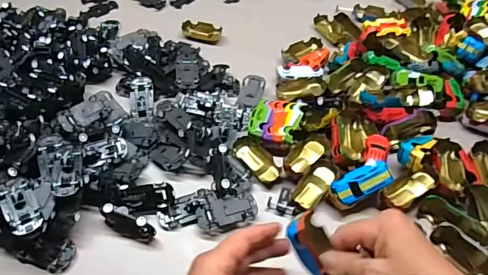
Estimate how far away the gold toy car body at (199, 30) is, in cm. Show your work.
Edges: (181, 27), (221, 36)
Real size ≈ 6.6 cm
Size in the image = sqrt((221 - 181)^2 + (36 - 27)^2) = 41 px
Focal length ≈ 400 px
Depth = focal length * real size / size in the image = 400 * 6.6 / 41 = 64.4 cm
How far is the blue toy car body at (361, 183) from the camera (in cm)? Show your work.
Edges: (333, 195), (387, 164)
Real size ≈ 6.7 cm
Size in the image = sqrt((387 - 333)^2 + (195 - 164)^2) = 62 px
Depth = focal length * real size / size in the image = 400 * 6.7 / 62 = 43.2 cm
